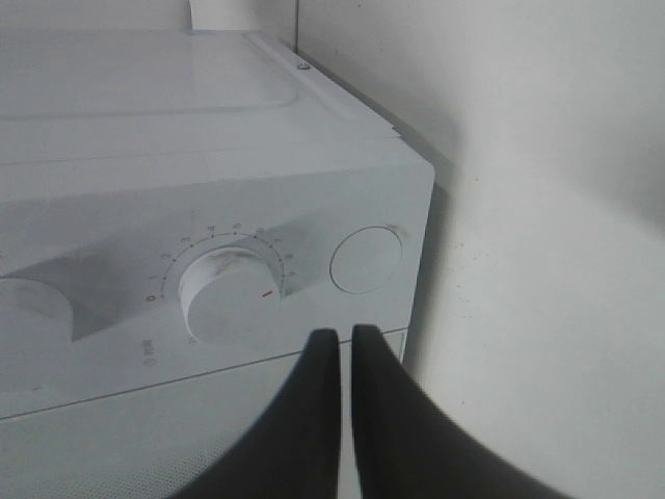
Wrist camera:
Q1. How far from the camera would you say the button at column 366, row 259 is? Roughly is fine. Say it as you would aloud.
A1. twenty-two centimetres

Q2. Say whether the spot at pixel column 144, row 185 sits closer to the lens than the spot at pixel column 113, row 480 does.
A2. yes

Q3. How far off is the spot at pixel column 157, row 114 from the button at column 366, row 259? Roughly is fine. Say it as you would aloud.
A3. eleven centimetres

